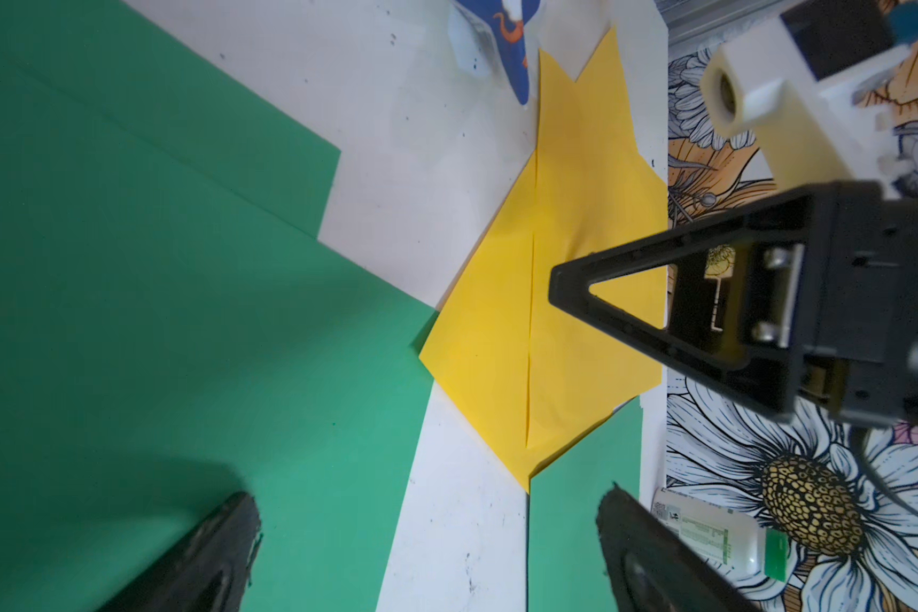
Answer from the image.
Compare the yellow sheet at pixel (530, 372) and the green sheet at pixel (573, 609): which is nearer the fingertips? The yellow sheet
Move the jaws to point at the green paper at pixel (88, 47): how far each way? Left by 7.0 centimetres, then up by 10.0 centimetres
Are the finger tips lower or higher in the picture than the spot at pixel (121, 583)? Higher
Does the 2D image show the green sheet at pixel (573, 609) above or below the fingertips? Below
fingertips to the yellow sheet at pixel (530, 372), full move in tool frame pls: Right by 5.4 centimetres, then down by 3.1 centimetres, then forward by 10.2 centimetres
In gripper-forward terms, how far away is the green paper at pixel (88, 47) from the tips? 2.6 centimetres
